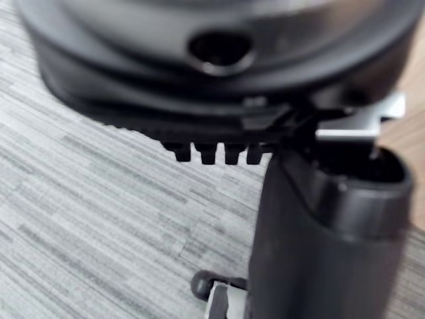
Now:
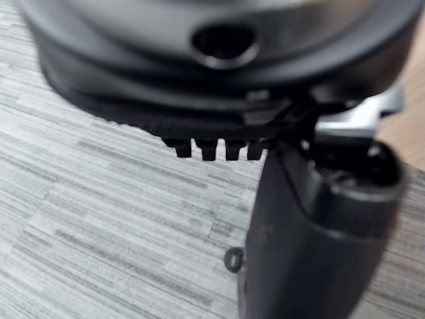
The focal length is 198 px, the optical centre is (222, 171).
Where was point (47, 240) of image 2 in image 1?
[8, 234]
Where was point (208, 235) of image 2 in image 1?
[179, 254]
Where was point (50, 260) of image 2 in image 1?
[8, 256]
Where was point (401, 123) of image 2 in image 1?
hidden
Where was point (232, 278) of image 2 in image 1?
[197, 304]
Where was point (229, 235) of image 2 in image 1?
[201, 256]
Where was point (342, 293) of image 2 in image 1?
on the gripper
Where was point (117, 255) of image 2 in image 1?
[79, 262]
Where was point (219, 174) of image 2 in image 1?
[201, 190]
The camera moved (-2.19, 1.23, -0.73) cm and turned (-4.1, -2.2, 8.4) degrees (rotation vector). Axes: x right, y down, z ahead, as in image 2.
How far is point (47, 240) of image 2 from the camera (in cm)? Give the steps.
Same point in image 1: (8, 234)
Lens distortion: small
With the camera's turn undone = (8, 234) rotated by (4.1, 2.2, -8.4) degrees = (38, 245)
Parallax in x = 38 - 47 = -9 px, too small to triangulate
Depth by eye ≈ 50.5 cm
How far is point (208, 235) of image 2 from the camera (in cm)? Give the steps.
Same point in image 1: (179, 254)
Lens distortion: small
With the camera's turn undone = (179, 254) rotated by (4.1, 2.2, -8.4) degrees = (199, 242)
Parallax in x = 199 - 208 = -9 px, too small to triangulate
Depth by eye ≈ 48.9 cm
